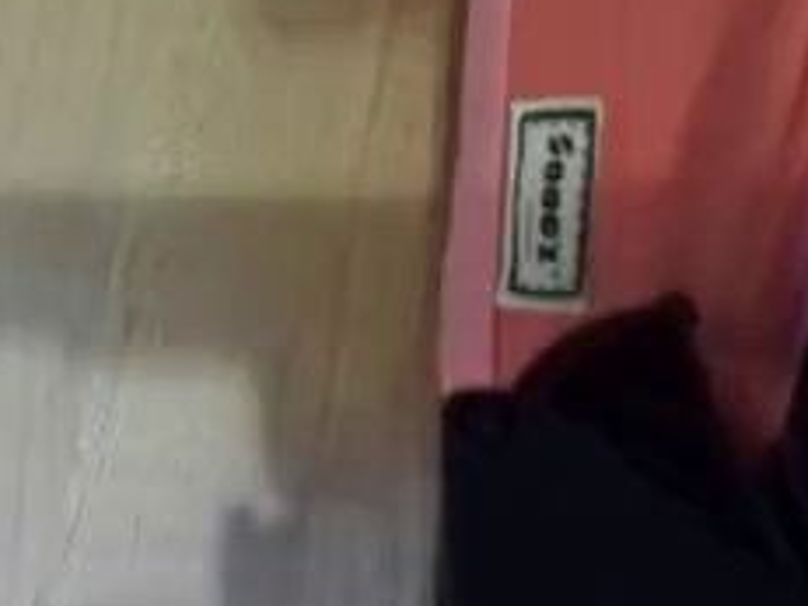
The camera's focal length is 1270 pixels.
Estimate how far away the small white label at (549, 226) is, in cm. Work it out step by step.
Physical size ≈ 3.4 cm
Edges: (544, 308), (557, 98)
Apparent size = sqrt((557 - 544)^2 + (308 - 98)^2) = 210 px
Distance from the camera = focal length * physical size / apparent size = 1270 * 3.4 / 210 = 20.6 cm
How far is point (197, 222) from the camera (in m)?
0.257
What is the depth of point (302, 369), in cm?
25.7
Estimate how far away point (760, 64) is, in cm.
17.7
